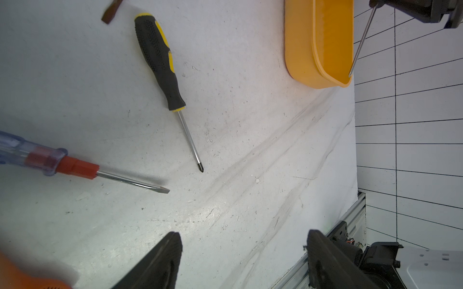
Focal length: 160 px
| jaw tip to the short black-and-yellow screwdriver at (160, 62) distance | 154mm |
